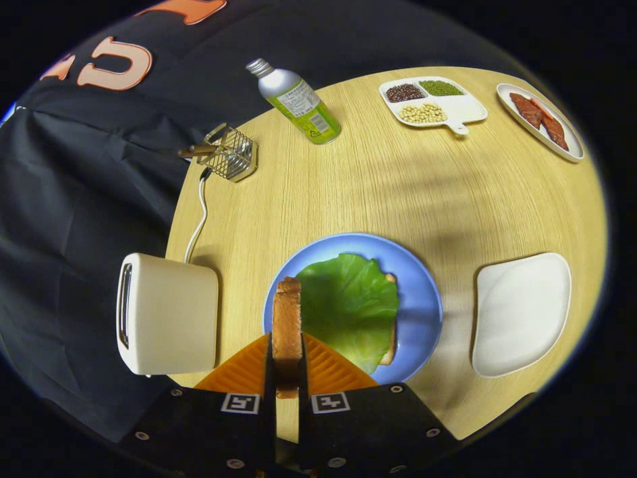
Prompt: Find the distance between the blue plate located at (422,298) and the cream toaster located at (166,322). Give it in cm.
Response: 32.7

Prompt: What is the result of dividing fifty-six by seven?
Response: Fifty-six divided by seven equals eight.

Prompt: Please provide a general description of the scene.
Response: A gripper holds a piece of bread above a plate on a light wooden table, where a leafy green already rests on another slice. Around it are a toaster, a bottle, a small wire basket and several dishes, some of which contain food. Dark fabric is visible behind the table.

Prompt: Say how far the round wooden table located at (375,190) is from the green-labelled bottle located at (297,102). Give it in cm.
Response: 17.1

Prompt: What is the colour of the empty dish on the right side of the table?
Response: White

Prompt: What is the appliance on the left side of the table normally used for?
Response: It is normally used for toasting slices of bread.

